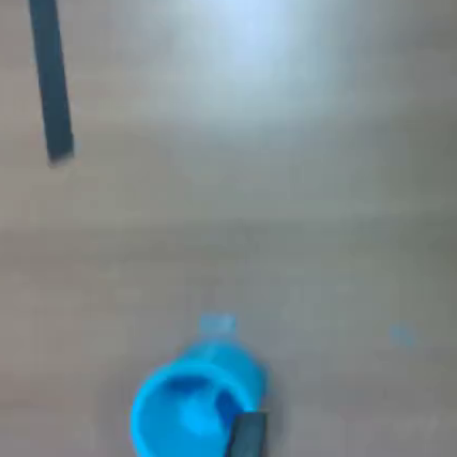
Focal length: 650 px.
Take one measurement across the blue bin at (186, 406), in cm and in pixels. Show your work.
Physical size ~ 10.0 cm
Edge pixels: (135, 399), (261, 399)
Size in pixels = 261 - 135 = 126 px
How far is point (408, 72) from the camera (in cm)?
52.1
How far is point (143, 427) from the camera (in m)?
0.52
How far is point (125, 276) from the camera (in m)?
0.57
